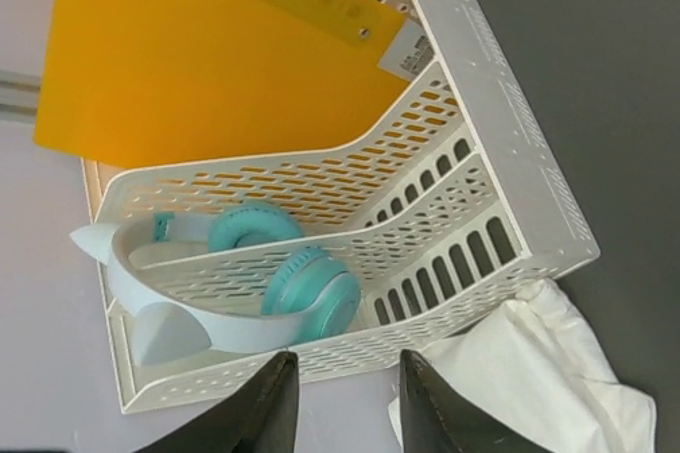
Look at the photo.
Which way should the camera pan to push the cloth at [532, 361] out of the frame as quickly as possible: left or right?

left

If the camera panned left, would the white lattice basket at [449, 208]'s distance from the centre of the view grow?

yes

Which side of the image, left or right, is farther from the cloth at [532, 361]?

left

